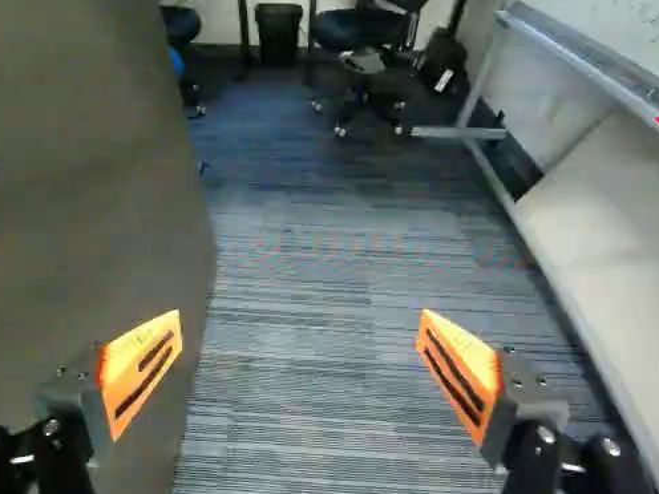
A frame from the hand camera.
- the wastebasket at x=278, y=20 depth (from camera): 2.4 m
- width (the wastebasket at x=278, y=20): 0.3 m
